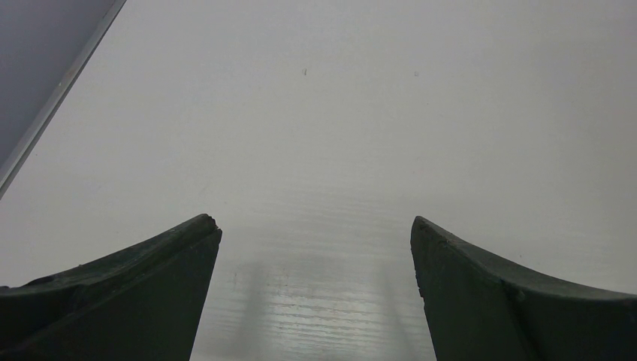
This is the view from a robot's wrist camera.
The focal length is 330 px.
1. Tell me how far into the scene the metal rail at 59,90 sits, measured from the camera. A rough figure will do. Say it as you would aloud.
Twenty-eight centimetres
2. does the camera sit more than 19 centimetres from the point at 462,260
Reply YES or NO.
NO
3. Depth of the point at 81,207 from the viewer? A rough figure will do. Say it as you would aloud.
Twenty-one centimetres
